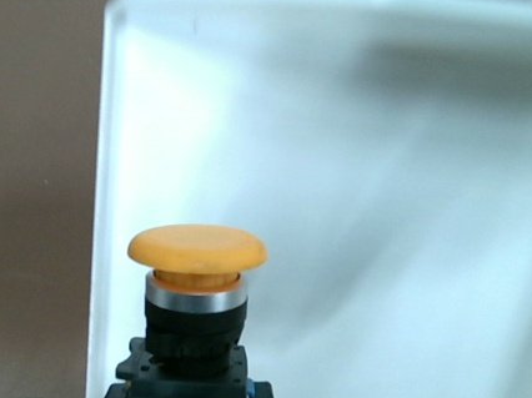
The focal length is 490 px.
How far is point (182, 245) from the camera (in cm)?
14.2
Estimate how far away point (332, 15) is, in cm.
25.4
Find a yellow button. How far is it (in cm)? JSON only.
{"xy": [189, 255], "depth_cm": 13.7}
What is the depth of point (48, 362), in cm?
45.2
